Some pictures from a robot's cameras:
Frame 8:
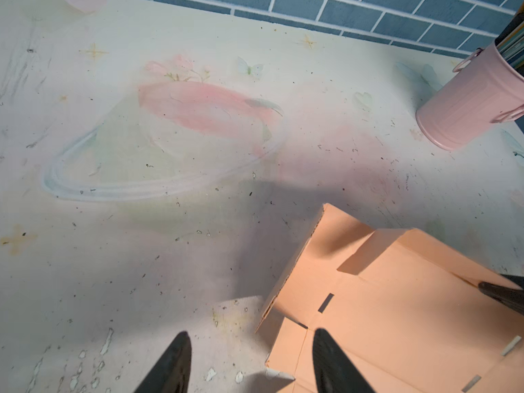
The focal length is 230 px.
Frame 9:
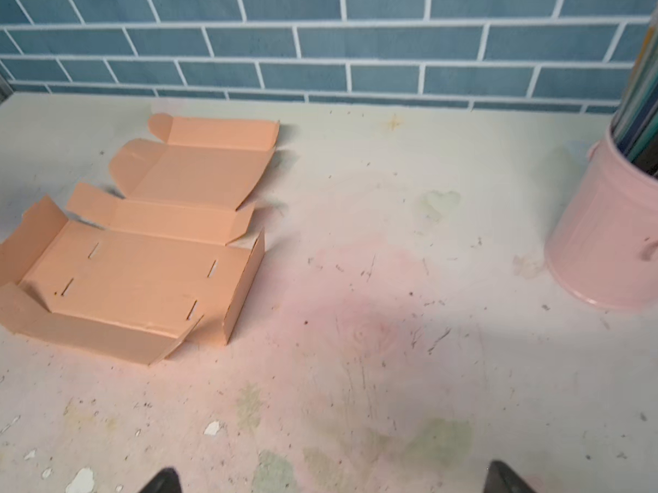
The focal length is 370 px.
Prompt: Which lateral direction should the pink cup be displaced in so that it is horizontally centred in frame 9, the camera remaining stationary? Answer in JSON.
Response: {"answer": "left"}

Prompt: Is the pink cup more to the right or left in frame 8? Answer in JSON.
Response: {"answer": "right"}

